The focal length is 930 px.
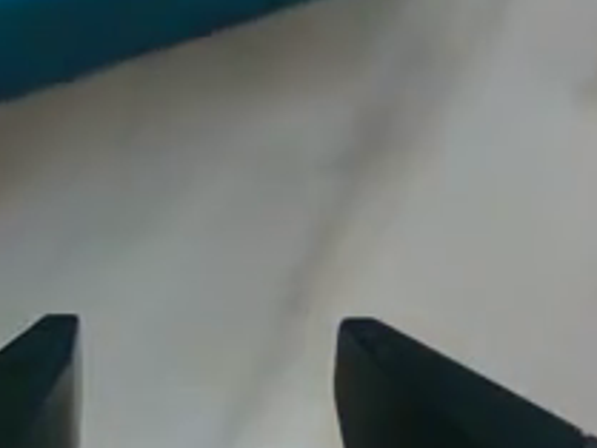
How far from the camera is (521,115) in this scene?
0.280 m

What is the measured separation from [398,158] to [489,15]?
5.9 centimetres

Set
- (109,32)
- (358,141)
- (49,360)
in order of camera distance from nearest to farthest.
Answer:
(49,360) → (109,32) → (358,141)

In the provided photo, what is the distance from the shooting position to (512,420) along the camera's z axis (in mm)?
82

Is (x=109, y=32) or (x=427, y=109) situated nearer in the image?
(x=109, y=32)

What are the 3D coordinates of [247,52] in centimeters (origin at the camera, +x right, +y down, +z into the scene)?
(-1.5, -4.8, 25.8)

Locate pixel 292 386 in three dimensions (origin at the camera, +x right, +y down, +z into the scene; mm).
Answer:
(-2, 40, 233)

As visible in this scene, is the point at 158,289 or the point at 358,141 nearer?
the point at 158,289

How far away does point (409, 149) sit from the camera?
0.868ft

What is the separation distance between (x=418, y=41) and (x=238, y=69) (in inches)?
2.20

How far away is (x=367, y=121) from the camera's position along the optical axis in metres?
0.263

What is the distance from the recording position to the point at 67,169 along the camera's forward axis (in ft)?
0.759

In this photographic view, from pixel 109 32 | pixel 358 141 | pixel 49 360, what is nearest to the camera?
pixel 49 360

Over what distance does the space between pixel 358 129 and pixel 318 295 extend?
4.9 cm

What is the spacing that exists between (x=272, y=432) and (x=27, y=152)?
9.3 cm

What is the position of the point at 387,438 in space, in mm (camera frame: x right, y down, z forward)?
(8, 21, 93)

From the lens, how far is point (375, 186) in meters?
0.258

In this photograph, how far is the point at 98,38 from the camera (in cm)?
21.7

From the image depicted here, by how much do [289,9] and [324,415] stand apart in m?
0.114

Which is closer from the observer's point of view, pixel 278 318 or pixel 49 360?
pixel 49 360

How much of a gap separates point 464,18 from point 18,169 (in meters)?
0.140

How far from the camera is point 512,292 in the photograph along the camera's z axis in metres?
0.260

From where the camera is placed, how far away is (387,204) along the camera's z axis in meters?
0.257
